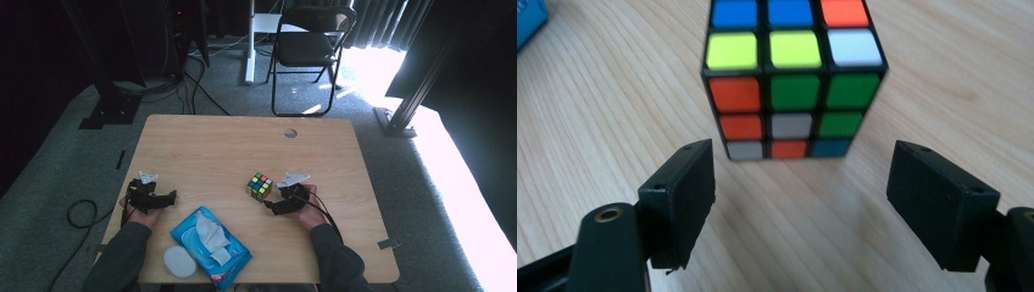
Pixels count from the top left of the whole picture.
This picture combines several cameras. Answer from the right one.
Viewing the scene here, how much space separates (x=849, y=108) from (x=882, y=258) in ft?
0.198

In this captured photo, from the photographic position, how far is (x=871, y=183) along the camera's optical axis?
11.9cm

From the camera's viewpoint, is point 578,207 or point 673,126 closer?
point 578,207

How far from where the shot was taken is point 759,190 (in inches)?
4.62

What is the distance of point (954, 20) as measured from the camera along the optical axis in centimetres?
17.8

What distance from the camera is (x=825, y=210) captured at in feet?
0.370

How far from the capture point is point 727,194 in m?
0.117

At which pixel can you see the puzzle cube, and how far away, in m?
[794,76], 0.078 m

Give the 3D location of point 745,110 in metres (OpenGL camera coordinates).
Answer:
(-0.010, 0.012, -0.091)

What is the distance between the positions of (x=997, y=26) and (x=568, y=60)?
274 mm

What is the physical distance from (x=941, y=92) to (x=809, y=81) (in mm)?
105

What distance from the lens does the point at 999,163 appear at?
124mm

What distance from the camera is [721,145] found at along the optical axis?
129mm

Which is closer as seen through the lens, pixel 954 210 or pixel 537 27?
pixel 954 210

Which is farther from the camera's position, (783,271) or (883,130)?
(883,130)

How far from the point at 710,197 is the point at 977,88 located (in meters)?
0.155

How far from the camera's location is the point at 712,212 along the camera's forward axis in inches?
4.43

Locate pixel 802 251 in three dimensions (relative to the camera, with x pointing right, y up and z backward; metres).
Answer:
(0.011, -0.042, -0.105)
